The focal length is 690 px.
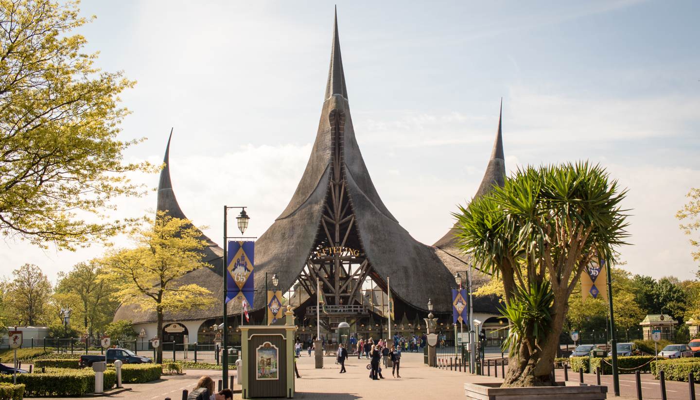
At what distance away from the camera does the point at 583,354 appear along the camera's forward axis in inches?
1387

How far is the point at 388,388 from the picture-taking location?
73.5 feet

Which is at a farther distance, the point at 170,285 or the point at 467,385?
the point at 170,285

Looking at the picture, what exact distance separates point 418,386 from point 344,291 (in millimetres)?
49847

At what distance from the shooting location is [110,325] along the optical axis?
6303 cm

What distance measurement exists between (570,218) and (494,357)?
31.3 metres

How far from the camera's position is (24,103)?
16.3 m

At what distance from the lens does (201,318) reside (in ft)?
198

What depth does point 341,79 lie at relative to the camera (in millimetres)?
70875

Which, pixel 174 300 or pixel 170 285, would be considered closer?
pixel 174 300

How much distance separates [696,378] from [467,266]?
141 feet

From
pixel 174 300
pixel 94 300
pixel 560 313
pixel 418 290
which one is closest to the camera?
pixel 560 313

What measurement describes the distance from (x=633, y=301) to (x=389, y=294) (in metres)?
21.5

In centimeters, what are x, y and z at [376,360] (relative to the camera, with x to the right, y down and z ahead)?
(100, 620, 2644)

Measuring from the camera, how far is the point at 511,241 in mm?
15047

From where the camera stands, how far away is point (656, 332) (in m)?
36.9

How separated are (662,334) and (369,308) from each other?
2722 centimetres

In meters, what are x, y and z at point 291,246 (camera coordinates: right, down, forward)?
(-5.24, 4.17, 61.28)

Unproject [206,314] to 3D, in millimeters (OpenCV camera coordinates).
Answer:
(-12659, 10145, 60625)

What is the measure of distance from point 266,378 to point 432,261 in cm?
4806

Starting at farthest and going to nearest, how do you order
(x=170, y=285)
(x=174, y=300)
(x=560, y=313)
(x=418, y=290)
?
(x=418, y=290)
(x=170, y=285)
(x=174, y=300)
(x=560, y=313)

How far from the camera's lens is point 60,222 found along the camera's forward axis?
57.6 feet

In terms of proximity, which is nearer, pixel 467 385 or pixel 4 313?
pixel 467 385
